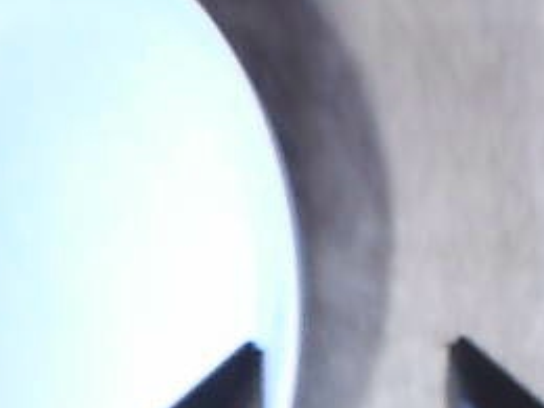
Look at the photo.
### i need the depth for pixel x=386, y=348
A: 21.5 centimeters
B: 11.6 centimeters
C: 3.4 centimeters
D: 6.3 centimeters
A: 21.5 centimeters

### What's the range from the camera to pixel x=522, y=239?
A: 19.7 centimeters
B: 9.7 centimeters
A: 19.7 centimeters

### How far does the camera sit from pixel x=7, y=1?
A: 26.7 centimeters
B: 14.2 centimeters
A: 26.7 centimeters

